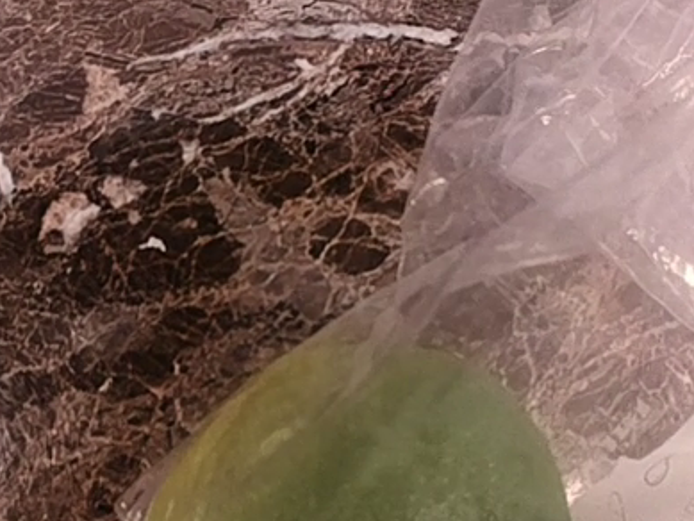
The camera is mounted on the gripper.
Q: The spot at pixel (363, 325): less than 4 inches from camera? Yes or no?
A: no
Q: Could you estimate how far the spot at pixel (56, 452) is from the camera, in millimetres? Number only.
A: 126
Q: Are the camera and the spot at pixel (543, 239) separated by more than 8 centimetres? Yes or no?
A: yes
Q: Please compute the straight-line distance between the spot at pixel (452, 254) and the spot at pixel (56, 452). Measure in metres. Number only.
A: 0.110
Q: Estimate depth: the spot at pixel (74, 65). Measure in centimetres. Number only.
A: 14.5
